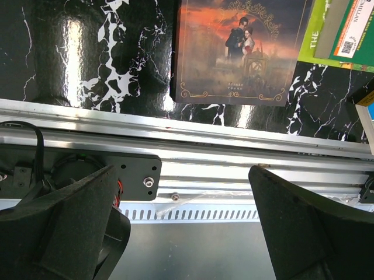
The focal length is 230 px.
Compare the depth of the aluminium rail at (234, 166) and the spot at (29, 219); which is closer to the camera?
Options: the spot at (29, 219) | the aluminium rail at (234, 166)
-> the spot at (29, 219)
Compare the depth of the spot at (100, 235) and the spot at (178, 173); which is closer to the camera?
Options: the spot at (178, 173) | the spot at (100, 235)
-> the spot at (100, 235)
Compare the depth of the spot at (108, 105) and the spot at (337, 248); which is closer to the camera?
Options: the spot at (337, 248) | the spot at (108, 105)
-> the spot at (337, 248)
Compare the depth of the spot at (152, 90) and the spot at (344, 95); which is closer to the camera?
Options: the spot at (152, 90) | the spot at (344, 95)
-> the spot at (152, 90)
I'm wondering how far the spot at (152, 90) is from the aluminium rail at (234, 166).
Options: 16.8 cm | 11.1 cm
-> 16.8 cm
